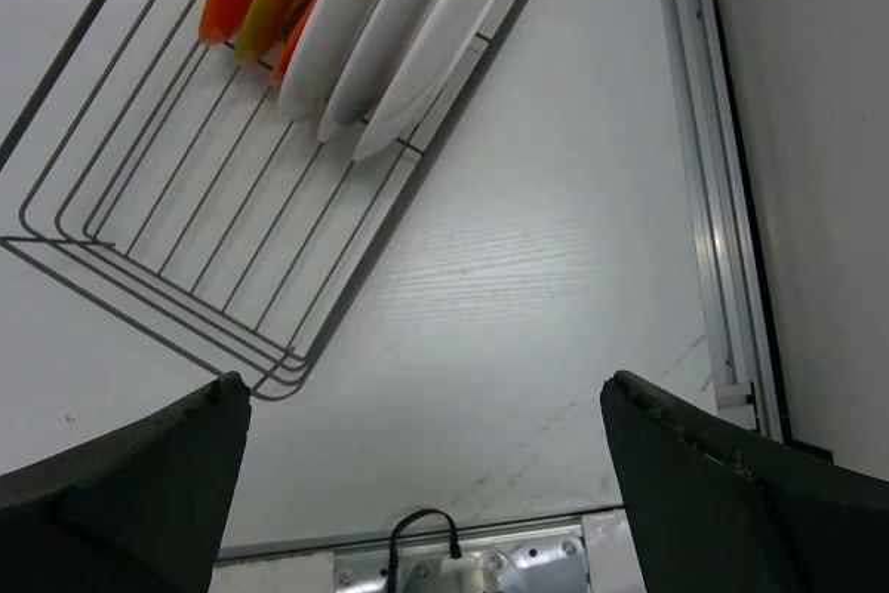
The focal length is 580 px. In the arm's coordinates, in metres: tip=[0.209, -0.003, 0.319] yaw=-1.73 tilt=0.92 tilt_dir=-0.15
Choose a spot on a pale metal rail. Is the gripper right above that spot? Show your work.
Pale metal rail: pixel (706, 154)
Where the gripper would land: (428, 348)
Offset right in the picture ≈ 0.240 m
Offset up in the picture ≈ 0.161 m
Picture right, in the arm's axes = (cos(yaw), sin(yaw)) = (cos(-1.73), sin(-1.73)) = (-0.159, -0.987)
Picture up, in the arm's axes = (-sin(yaw), cos(yaw)) = (0.987, -0.159)
Move = offset right × picture right + offset up × picture up = 0.240 × (-0.159, -0.987) + 0.161 × (0.987, -0.159) = (0.121, -0.262) m
Goal = tip + move = (0.209, -0.003) + (0.121, -0.262) = (0.330, -0.265) m
Length of the move = √(0.121² + (-0.262)²) = 0.289 m
Lined up (within 0.02 m)? 0.289 ≥ 0.02, so no
